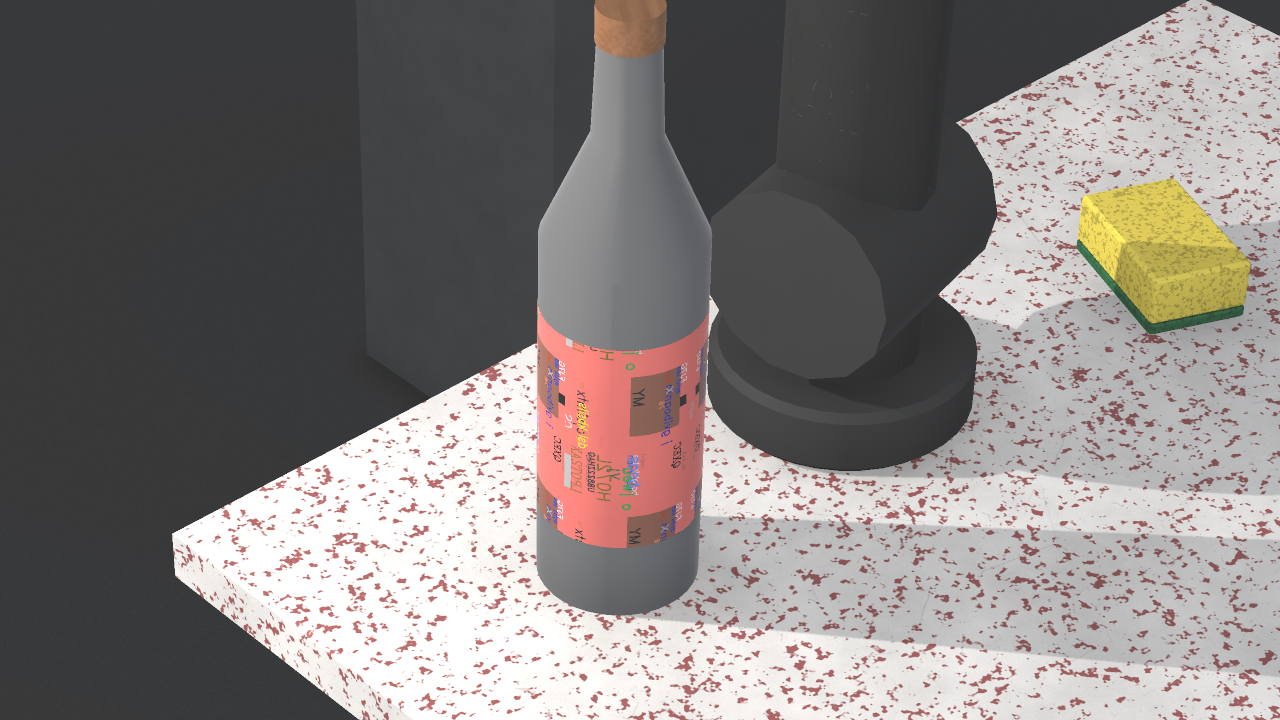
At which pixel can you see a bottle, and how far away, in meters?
(622, 342), 1.464 meters

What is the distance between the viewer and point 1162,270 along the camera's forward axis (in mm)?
1732

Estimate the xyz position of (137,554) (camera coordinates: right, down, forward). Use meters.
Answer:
(-0.448, 0.173, 3.015)

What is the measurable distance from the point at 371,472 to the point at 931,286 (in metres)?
0.285

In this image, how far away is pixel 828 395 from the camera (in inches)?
64.46

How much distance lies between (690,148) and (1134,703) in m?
2.108

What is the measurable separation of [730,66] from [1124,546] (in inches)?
84.94

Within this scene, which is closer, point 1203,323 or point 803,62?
point 803,62

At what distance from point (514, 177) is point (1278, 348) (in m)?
1.306

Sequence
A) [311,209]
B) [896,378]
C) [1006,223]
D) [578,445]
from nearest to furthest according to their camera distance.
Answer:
1. [578,445]
2. [896,378]
3. [1006,223]
4. [311,209]

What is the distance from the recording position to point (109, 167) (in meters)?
3.526

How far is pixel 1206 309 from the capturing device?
1747 millimetres

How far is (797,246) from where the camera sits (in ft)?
5.211

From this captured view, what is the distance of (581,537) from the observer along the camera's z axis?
1.533m

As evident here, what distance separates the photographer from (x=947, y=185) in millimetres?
1620

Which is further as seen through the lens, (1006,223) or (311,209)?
(311,209)

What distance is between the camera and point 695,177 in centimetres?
353.5

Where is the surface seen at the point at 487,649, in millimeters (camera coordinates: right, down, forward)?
(-69, 131, 1534)
